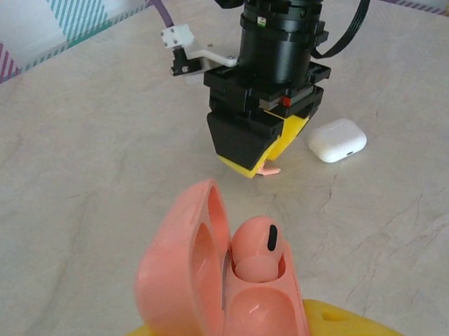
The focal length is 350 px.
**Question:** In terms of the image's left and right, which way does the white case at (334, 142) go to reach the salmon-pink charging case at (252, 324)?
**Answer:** Left

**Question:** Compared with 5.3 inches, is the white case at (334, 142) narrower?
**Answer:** Yes

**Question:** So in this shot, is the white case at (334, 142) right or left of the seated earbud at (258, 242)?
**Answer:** Right

